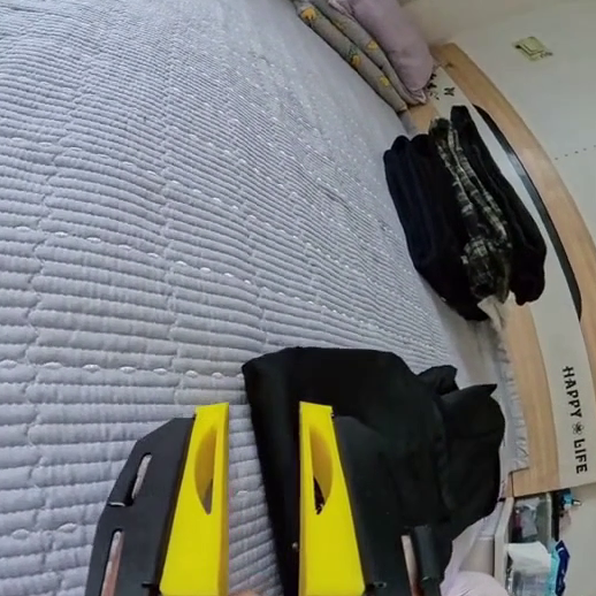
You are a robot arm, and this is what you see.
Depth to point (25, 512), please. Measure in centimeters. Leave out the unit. 8.1
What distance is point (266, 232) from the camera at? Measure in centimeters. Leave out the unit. 30.7
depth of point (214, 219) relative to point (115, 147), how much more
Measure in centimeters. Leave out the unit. 4.7
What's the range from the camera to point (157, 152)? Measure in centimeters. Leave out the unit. 24.1
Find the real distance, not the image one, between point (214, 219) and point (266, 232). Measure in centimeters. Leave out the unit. 6.2
